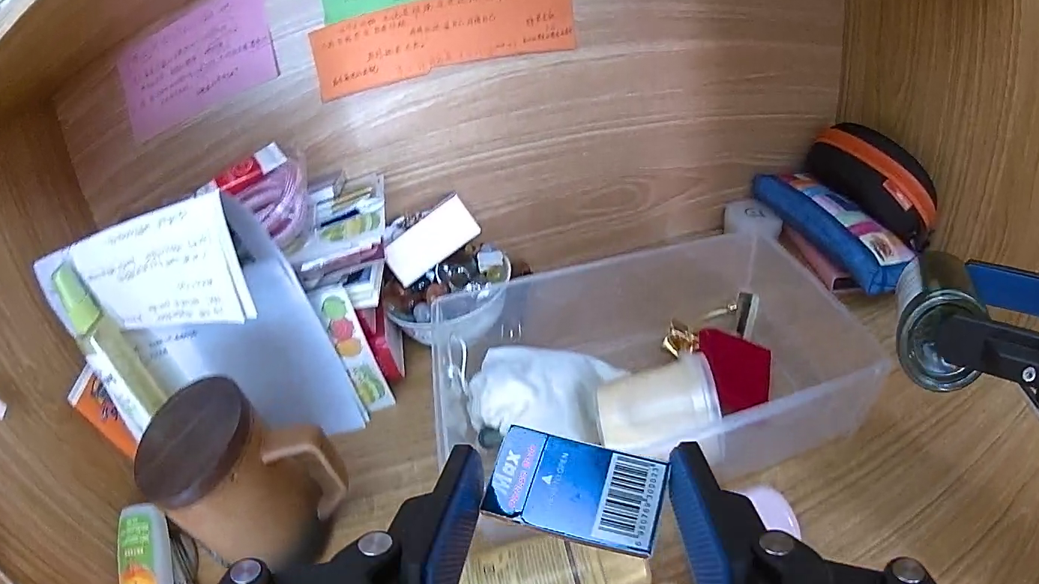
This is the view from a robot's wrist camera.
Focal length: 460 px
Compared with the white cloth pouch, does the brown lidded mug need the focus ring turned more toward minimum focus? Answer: yes
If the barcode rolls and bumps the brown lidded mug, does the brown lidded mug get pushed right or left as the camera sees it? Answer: left
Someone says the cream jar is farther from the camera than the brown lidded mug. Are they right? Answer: yes
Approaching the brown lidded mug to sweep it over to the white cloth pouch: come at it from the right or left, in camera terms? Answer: left
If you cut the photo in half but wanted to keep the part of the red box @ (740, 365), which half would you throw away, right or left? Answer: left
